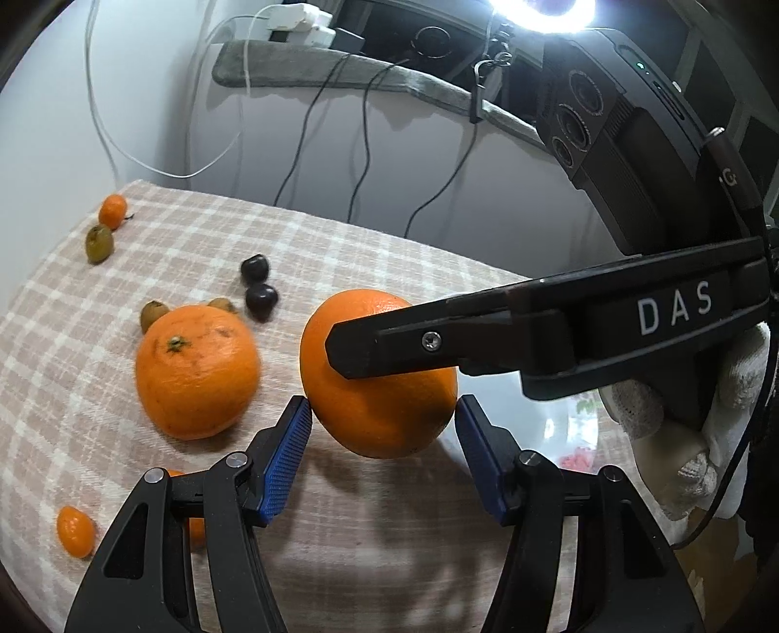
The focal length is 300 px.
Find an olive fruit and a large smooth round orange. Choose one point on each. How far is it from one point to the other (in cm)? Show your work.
Olive fruit: pixel (261, 295), depth ≈ 19.8 cm
Large smooth round orange: pixel (198, 359), depth ≈ 11.5 cm
Gap across the image ≈ 3.6 cm
Depth gap = 19.8 - 11.5 = 8.3 cm
Straight-line distance = sqrt(gap across the image^2 + depth gap^2) = sqrt(3.6^2 + 8.3^2) = 9.0 cm
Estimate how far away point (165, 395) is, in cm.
10.5
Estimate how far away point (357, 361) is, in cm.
9.1
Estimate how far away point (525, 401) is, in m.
0.229
